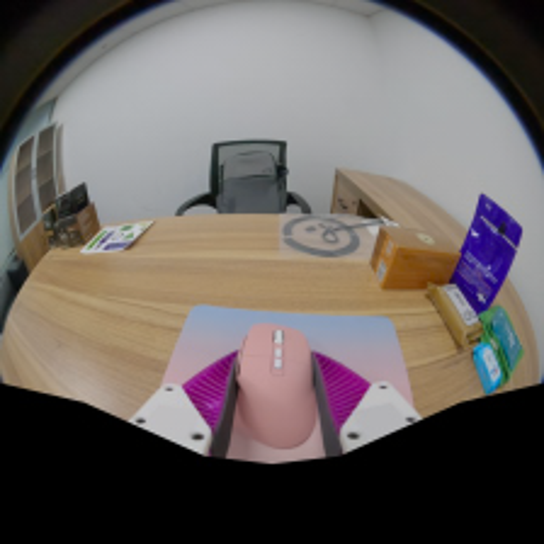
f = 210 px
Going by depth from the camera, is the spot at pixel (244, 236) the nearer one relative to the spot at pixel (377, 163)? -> Yes.
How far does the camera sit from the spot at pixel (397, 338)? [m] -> 0.22 m.
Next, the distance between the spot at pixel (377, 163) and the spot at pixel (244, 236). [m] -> 1.53 m.
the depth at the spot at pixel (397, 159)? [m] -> 1.22 m.
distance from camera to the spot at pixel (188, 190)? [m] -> 1.54 m.
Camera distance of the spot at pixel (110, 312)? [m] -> 0.24 m.
